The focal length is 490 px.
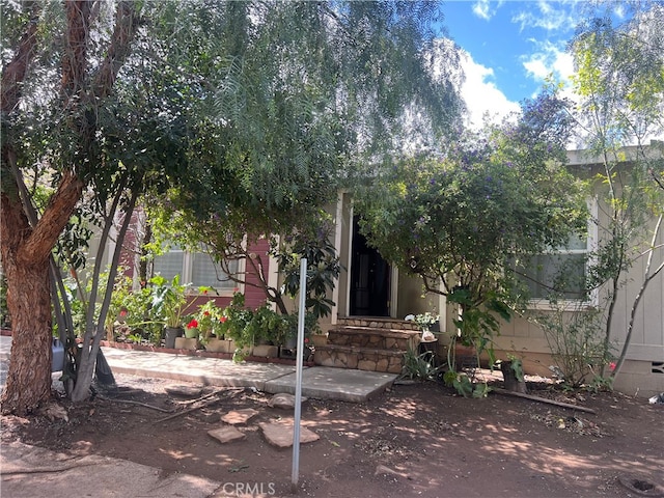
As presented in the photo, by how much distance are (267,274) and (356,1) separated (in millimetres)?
6211

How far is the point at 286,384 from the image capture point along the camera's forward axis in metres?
6.16

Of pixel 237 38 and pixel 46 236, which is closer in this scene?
pixel 237 38

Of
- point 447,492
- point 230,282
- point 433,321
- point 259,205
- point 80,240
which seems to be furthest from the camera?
point 230,282

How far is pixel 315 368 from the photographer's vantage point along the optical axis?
7469mm

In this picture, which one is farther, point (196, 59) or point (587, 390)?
point (587, 390)

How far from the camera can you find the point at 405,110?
465 centimetres

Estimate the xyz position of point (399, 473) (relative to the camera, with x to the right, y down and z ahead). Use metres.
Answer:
(0.54, 1.78, 3.86)

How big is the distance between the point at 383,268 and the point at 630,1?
6.66 metres

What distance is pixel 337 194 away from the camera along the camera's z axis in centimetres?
690

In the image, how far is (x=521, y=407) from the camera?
19.3 ft

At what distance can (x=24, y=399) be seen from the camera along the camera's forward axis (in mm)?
4762

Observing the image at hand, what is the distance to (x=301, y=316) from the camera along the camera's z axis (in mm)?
3352

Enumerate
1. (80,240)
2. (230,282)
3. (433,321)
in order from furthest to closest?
(230,282) > (433,321) > (80,240)

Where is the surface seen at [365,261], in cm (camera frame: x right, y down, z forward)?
(73, 28, 1049)

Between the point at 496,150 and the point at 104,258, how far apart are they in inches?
362

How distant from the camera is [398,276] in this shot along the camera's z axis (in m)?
10.4

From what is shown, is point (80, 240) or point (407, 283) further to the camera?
point (407, 283)

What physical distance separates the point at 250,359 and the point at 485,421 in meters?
4.15

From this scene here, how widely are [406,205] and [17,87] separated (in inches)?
170

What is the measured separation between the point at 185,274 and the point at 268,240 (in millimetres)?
3320

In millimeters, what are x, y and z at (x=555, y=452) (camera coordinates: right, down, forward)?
(2046, 1866, 4465)

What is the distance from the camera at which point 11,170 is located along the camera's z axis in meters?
4.62
